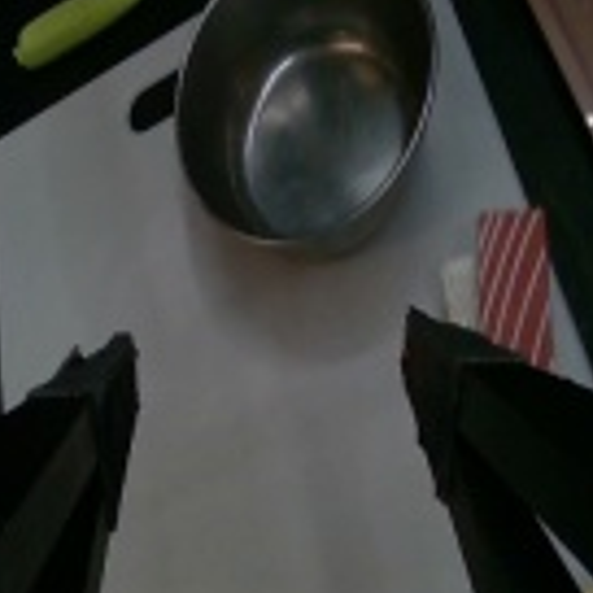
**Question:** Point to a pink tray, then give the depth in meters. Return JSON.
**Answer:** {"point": null, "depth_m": null}

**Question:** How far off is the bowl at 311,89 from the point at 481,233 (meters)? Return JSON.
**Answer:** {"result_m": 0.120}

